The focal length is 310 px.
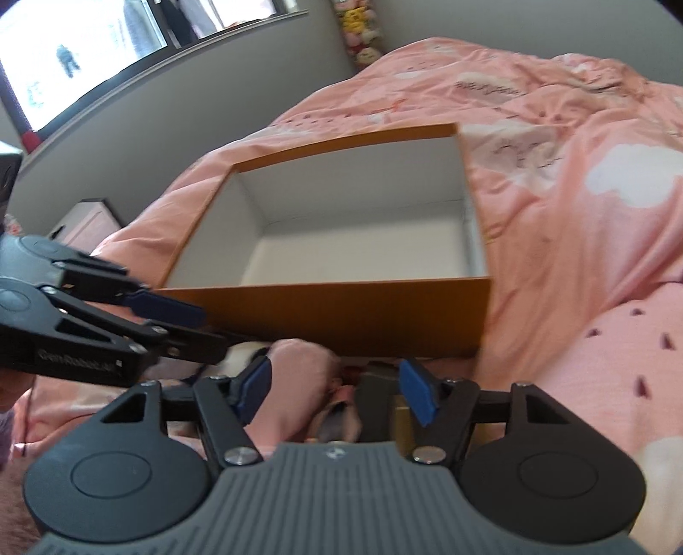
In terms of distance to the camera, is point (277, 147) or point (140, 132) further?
point (140, 132)

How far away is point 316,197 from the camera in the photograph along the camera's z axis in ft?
1.379

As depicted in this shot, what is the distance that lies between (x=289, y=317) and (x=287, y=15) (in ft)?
7.011

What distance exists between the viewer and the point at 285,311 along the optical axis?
250 mm

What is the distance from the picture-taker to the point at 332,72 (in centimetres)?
189.1

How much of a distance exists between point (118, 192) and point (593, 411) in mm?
1606

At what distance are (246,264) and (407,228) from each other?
0.219m

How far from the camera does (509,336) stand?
0.235 m

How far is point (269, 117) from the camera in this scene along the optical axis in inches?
65.40

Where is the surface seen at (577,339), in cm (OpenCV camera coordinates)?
(15.8, 3.5, 16.3)

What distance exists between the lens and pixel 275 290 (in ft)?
0.757

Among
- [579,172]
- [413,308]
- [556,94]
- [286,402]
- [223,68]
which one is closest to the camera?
[286,402]

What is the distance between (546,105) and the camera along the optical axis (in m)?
0.466

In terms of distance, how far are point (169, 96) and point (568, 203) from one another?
1621mm

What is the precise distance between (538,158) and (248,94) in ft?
5.361

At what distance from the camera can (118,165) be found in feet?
3.649

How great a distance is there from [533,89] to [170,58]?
1.540 m

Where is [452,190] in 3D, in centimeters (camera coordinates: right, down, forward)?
(14.3, -11.9, 36.5)

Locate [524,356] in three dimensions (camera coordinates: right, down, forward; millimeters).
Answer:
(151, 56, 220)

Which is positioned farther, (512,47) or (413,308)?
(512,47)

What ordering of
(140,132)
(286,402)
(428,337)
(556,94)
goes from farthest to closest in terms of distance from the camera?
(140,132)
(556,94)
(428,337)
(286,402)

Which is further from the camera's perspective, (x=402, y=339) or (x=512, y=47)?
(x=512, y=47)

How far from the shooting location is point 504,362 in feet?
0.745
